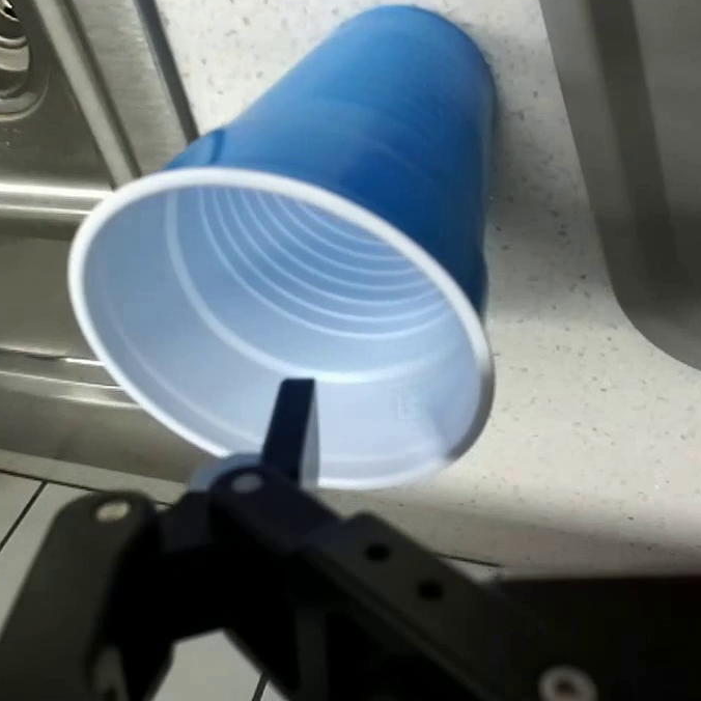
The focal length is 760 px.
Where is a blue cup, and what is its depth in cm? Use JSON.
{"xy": [277, 261], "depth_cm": 20.9}
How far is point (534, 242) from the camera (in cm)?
26.9
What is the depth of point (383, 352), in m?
0.20
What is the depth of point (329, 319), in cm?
21.0
